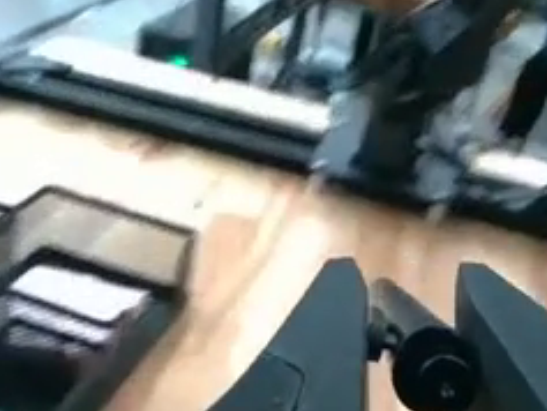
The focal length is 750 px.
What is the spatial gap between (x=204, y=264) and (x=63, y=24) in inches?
131.87

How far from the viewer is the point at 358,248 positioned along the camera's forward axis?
1.919 feet

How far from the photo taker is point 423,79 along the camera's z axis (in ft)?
2.01

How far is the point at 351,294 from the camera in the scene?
94 millimetres

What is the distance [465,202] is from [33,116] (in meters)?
0.40

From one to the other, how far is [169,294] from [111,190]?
156mm

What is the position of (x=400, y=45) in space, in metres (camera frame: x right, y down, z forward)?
(0.107, -0.134, 0.612)

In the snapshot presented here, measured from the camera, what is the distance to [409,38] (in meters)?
0.60

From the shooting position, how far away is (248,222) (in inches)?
23.34

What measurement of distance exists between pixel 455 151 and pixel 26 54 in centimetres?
44.1

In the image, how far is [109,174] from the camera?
62.8cm

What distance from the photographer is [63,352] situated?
397 millimetres

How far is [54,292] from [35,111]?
292 mm

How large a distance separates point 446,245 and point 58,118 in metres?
0.37

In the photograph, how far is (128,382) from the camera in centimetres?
42.3

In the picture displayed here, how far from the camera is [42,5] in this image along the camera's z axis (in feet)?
12.52

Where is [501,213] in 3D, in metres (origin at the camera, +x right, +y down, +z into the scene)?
(0.203, 0.007, 0.645)

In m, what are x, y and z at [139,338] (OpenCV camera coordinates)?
(-0.074, 0.074, 0.439)
